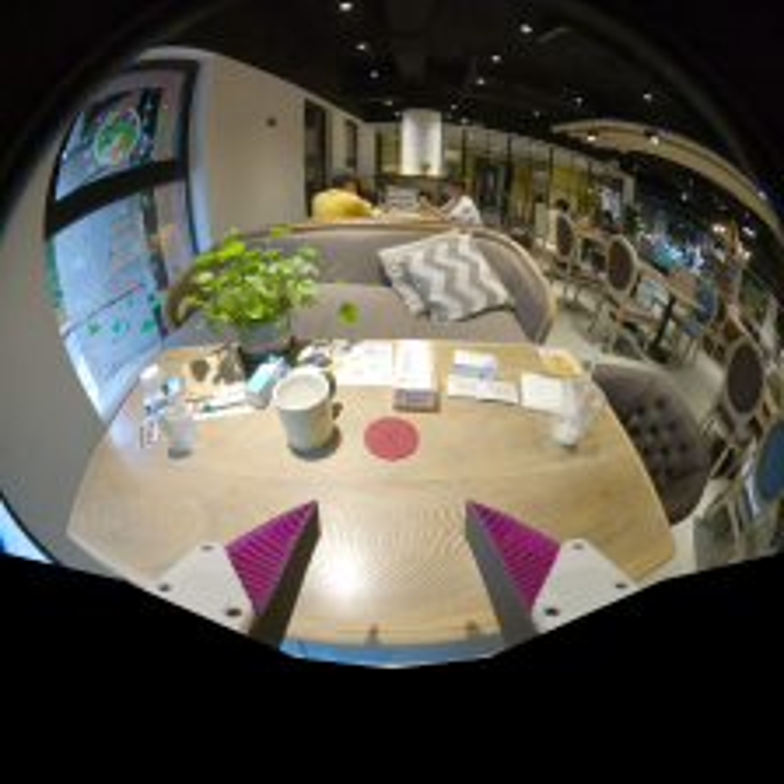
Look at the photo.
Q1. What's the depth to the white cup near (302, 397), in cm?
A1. 47.9 cm

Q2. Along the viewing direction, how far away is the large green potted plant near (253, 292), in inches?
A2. 20.5 in

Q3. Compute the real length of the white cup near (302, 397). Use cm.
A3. 12.6 cm

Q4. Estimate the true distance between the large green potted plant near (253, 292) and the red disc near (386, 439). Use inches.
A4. 14.5 in

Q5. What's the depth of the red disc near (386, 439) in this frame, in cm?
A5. 49.5 cm

